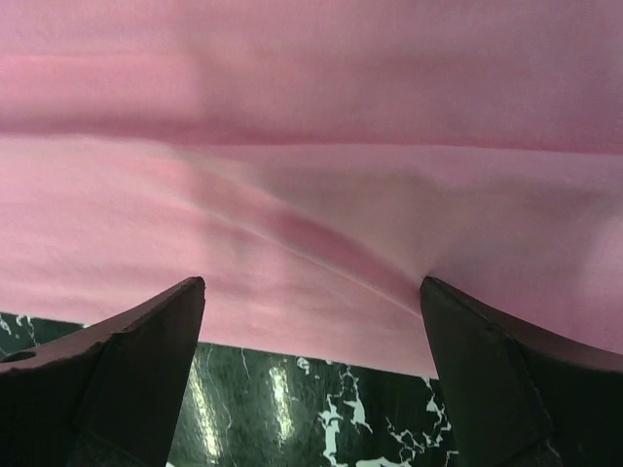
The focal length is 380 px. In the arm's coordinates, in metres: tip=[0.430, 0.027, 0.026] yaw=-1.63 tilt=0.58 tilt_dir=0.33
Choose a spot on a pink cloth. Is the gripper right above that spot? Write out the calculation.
Pink cloth: at (314, 155)
Going straight down, the gripper lands at: (319, 271)
Offset right in the image ≈ -0.001 m
Offset up in the image ≈ 0.049 m
Image right, in the arm's axes = (cos(yaw), sin(yaw)) = (cos(-1.63), sin(-1.63)) = (-0.059, -0.998)
Image up, in the arm's axes = (-sin(yaw), cos(yaw)) = (0.998, -0.059)
Move = offset right · image right + offset up · image up = -0.001 · (-0.059, -0.998) + 0.049 · (0.998, -0.059) = (0.049, -0.002) m
New position = tip + move = (0.430, 0.027) + (0.049, -0.002) = (0.479, 0.025) m
Length of the move = √(0.049² + (-0.002)²) = 0.049 m
Lined up (within 0.02 m)? 0.049 ≥ 0.02, so no
